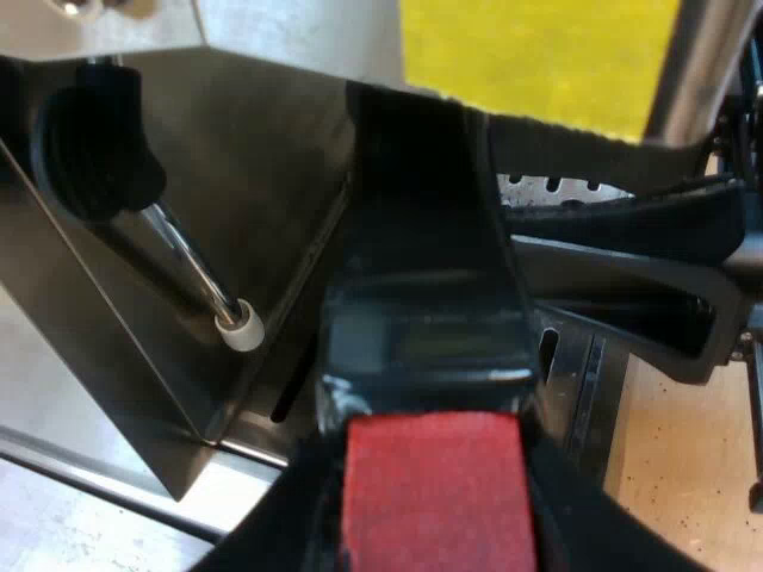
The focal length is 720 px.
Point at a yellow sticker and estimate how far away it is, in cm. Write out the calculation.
Pixel: (576, 64)
Edge pixels: (405, 70), (661, 70)
Size in the image = 661 − 405 = 256 px
Actual size ≈ 2.7 cm
Depth = focal length × actual size / size in the image = 720 × 2.7 / 256 = 7.6 cm
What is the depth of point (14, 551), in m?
0.214
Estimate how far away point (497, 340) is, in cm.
7.8
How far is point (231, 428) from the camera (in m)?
0.235
